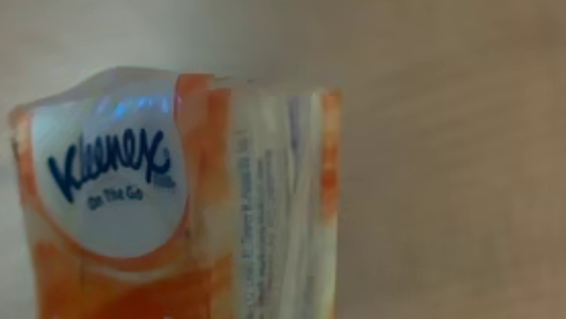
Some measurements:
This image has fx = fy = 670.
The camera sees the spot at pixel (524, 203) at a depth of 34.4 centimetres.
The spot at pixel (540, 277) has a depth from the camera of 34.7 centimetres.
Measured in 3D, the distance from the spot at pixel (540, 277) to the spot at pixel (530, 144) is 6.9 centimetres.
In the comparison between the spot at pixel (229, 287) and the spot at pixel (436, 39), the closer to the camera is the spot at pixel (229, 287).
